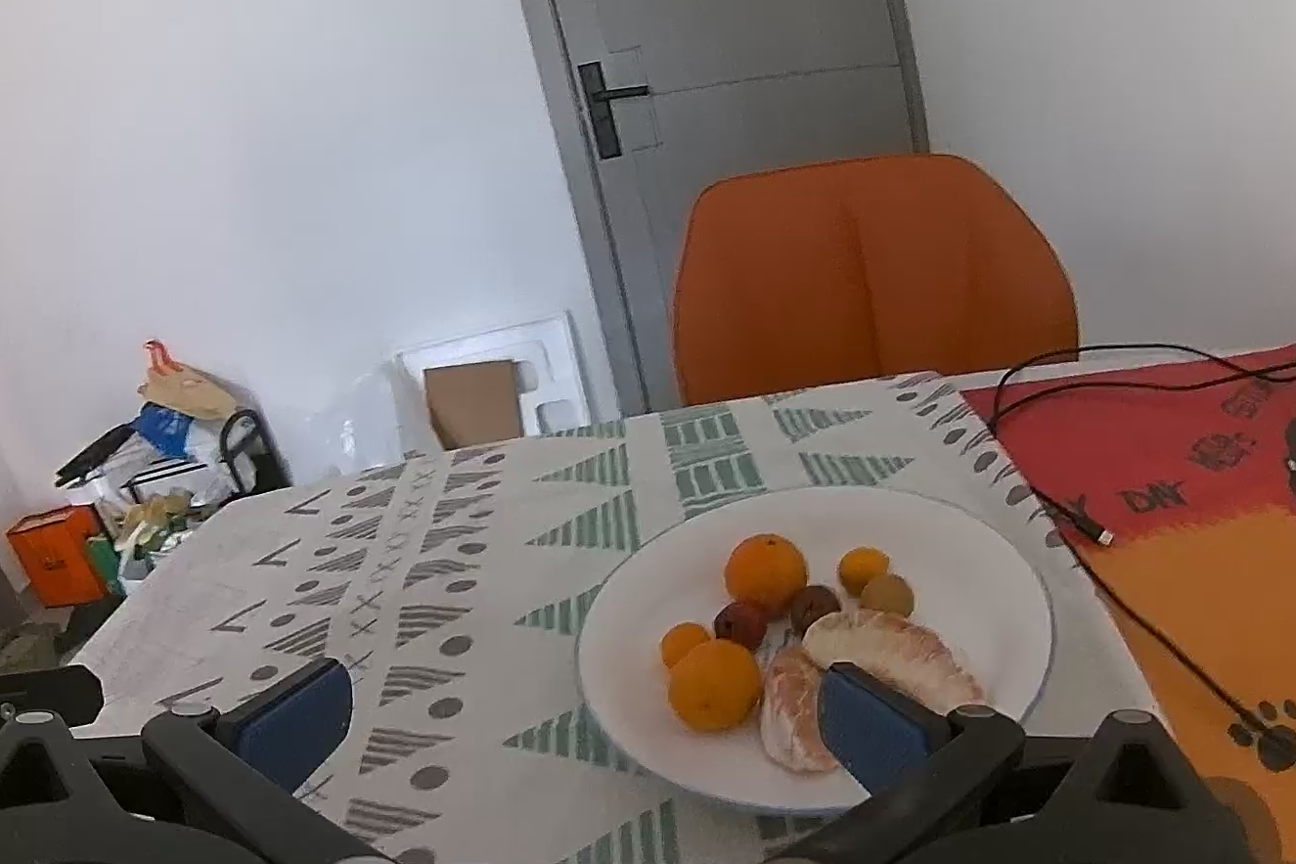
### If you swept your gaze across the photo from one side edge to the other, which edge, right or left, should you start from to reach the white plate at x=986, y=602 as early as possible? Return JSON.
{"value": "right"}

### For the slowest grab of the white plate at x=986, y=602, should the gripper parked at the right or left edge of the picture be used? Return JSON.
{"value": "left"}

